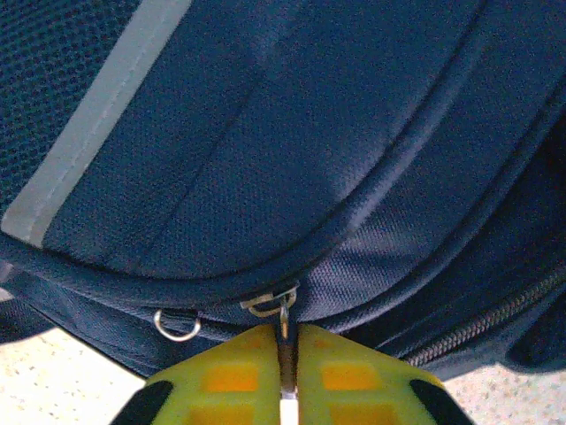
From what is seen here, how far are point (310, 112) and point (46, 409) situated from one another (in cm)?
20.8

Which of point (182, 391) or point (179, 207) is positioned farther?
point (179, 207)

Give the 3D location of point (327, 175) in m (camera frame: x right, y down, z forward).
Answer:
(0.011, -0.010, 0.085)

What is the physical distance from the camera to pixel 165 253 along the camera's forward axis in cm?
8.8

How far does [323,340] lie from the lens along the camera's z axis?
80mm

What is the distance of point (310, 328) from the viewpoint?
87 millimetres

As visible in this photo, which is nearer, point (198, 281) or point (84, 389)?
point (198, 281)

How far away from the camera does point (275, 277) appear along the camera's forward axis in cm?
8.6

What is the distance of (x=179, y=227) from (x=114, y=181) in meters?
0.019

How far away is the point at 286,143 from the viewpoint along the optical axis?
8.4 cm

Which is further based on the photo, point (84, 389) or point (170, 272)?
point (84, 389)

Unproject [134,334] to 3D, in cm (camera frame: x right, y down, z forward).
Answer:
(-4.7, 3.7, 10.9)

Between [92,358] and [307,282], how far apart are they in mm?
150

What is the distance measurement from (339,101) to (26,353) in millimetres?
214

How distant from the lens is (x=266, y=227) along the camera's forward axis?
0.286 feet

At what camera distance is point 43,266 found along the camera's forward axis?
0.280 feet

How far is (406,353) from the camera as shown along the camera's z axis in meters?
0.111
